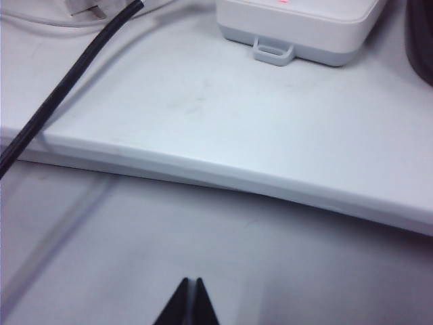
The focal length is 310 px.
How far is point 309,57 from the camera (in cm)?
17.4

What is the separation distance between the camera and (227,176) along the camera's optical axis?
0.14 meters

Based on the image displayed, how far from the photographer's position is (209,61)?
0.18 m

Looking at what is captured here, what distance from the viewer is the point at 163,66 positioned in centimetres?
18.4

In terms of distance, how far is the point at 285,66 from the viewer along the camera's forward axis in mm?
176

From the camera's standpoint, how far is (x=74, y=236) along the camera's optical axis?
6.86 inches

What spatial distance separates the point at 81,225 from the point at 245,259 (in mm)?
96

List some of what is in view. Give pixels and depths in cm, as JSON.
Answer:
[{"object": "worktop", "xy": [202, 257], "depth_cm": 16.2}]

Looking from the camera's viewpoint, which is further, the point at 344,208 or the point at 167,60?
the point at 167,60

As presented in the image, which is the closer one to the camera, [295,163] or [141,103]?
[295,163]

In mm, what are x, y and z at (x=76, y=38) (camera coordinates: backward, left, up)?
(-212, 99, 84)

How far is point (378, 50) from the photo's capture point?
0.18m

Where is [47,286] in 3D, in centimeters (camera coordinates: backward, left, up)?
(-15.9, 8.9, -6.4)

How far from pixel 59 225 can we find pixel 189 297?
12.2cm

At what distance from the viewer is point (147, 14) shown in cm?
22.7

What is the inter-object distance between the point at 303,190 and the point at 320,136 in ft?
0.10

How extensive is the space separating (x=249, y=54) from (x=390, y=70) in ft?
0.26

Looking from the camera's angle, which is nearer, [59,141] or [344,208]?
[344,208]
